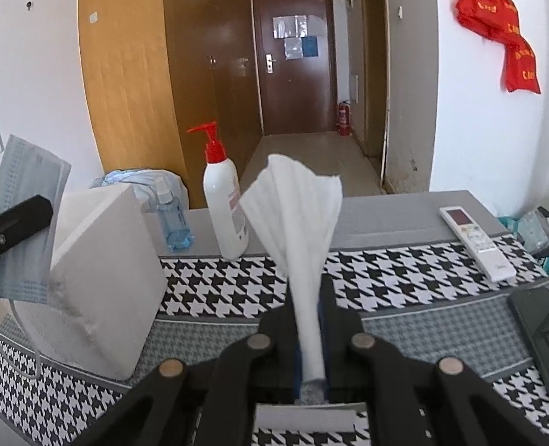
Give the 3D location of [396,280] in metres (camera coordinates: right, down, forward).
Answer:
(0.155, 0.076, 0.338)

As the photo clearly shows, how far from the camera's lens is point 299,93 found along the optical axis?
3.425 meters

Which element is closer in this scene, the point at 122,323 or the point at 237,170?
the point at 122,323

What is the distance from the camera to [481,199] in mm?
1249

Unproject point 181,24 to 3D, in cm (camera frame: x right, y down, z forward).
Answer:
(-54.6, -106.7, 122.6)

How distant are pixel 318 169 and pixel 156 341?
7.906 ft

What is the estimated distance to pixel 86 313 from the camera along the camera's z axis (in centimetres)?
21.0

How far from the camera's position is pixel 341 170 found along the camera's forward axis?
98.85 inches

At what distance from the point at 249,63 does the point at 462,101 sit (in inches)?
102.43

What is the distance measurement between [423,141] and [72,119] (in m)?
1.864

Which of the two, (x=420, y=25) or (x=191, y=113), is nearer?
(x=420, y=25)

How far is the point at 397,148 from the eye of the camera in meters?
1.703

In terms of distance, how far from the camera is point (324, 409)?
21.4 centimetres

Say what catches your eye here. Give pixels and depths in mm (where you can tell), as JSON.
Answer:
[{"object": "white mask", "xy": [31, 225]}, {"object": "counter", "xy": [426, 291], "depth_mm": 312}]

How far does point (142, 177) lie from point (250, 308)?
4.213ft

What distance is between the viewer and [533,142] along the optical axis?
102.3 centimetres

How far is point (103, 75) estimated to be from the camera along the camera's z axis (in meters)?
1.193

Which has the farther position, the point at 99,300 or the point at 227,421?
the point at 99,300
